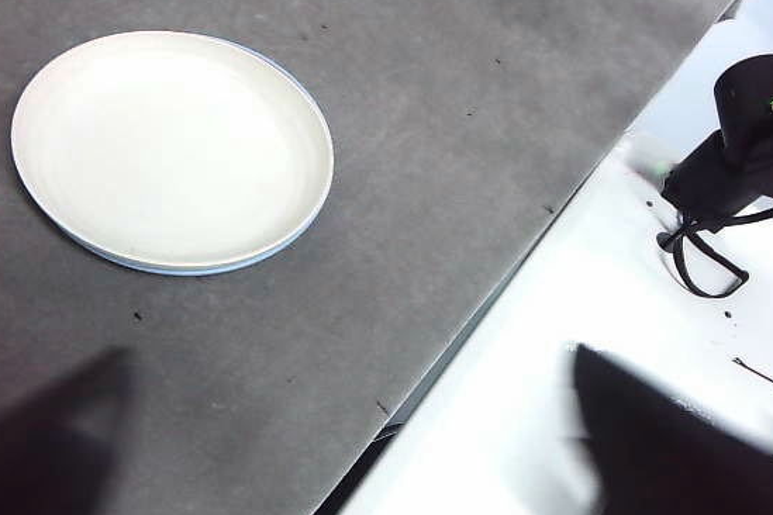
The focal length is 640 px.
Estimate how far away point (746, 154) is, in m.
0.456
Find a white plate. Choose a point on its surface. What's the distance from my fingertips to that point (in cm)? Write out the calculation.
Where the fingertips would meet: pixel (357, 359), depth ≈ 12.3 cm
White plate: pixel (171, 151), depth ≈ 44.8 cm
Forward = object depth − fingertip depth = 44.8 − 12.3 = 32.5 cm
Right of the fingertips ≈ -12.8 cm
Down from the fingertips ≈ -6.8 cm
Distance = √(forward² + right² + down²) = √(32.5² + (-12.8)² + (-6.8)²) = 35.6 cm
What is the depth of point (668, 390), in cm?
44.5
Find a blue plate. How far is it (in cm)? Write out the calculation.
Location: (179, 269)
Opposite edges: (11, 153), (332, 153)
Size in pixels = 332 − 11 = 321 px
True size ≈ 21.1 cm
Depth = focal length × true size / size in pixels = 640 × 21.1 / 321 = 42.1 cm
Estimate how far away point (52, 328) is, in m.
0.368
